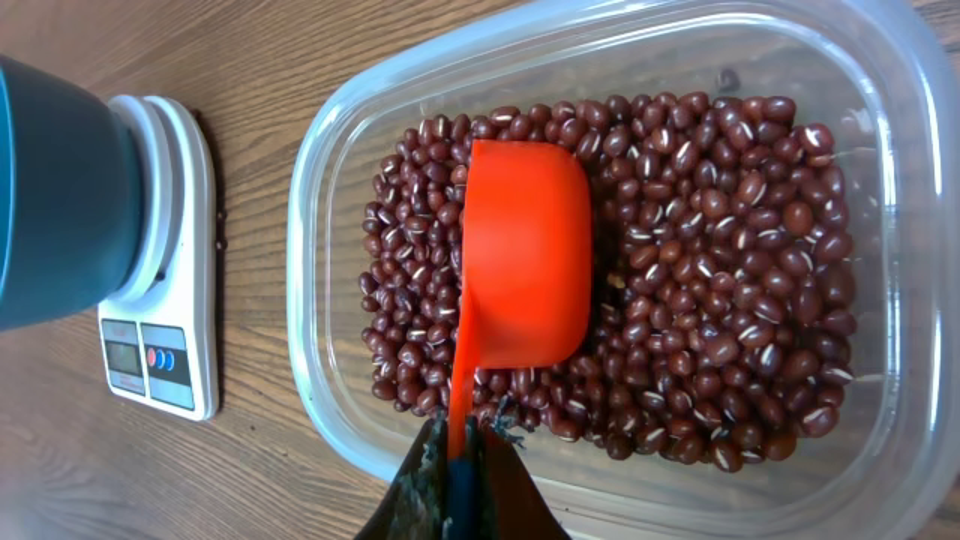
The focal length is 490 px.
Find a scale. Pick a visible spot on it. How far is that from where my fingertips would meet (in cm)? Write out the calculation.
Where the fingertips would meet: at (474, 446), depth: about 9.5 cm
Scale: at (156, 270), depth: about 30.9 cm
Forward = object depth - fingertip depth = 30.9 - 9.5 = 21.4 cm
Right of the fingertips: about -20.4 cm
Down from the fingertips: about -3.3 cm
Distance = sqrt(forward^2 + right^2 + down^2) = sqrt(21.4^2 + (-20.4)^2 + (-3.3)^2) = 29.7 cm
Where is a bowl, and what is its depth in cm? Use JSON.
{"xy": [60, 195], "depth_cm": 25.2}
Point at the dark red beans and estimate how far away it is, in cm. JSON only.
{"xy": [705, 225], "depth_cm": 12.0}
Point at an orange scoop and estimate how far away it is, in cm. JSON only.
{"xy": [525, 257], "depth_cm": 10.9}
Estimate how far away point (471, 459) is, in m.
0.08
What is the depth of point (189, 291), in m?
0.30
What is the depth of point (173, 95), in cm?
37.0
